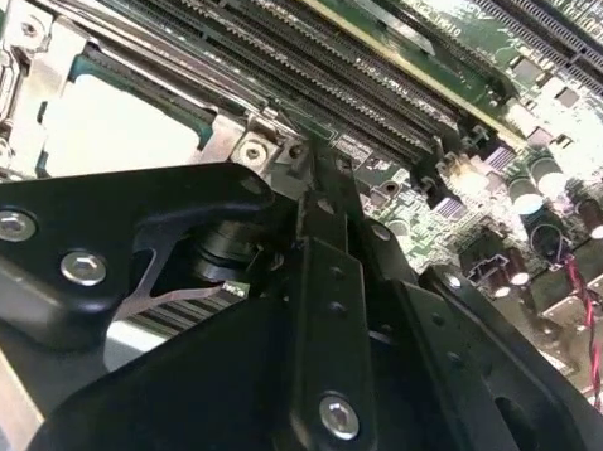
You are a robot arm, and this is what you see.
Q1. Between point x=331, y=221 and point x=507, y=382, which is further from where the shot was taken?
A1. Point x=331, y=221.

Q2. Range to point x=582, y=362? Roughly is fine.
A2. 0.17 metres.

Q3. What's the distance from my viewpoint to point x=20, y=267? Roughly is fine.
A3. 0.07 metres.

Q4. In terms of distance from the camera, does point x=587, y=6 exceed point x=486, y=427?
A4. Yep.

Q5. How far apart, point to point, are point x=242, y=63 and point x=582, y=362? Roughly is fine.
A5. 0.15 metres.

